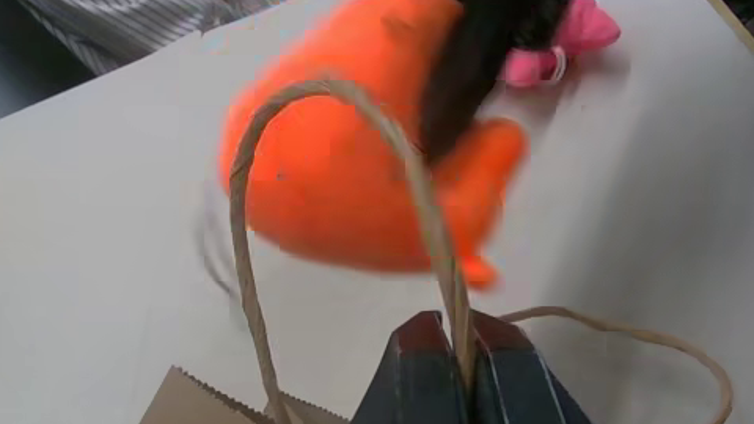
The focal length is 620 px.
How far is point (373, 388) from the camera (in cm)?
7.6
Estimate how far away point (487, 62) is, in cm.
18.2
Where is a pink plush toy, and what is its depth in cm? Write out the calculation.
Location: (588, 29)
Edge pixels: (520, 87), (602, 9)
Size in pixels = √((602 − 520)² + (87 − 9)²) = 113 px
Physical size ≈ 7.1 cm
Distance = focal length × physical size ÷ size in pixels = 620 × 7.1 ÷ 113 = 39.0 cm
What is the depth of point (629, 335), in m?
0.29
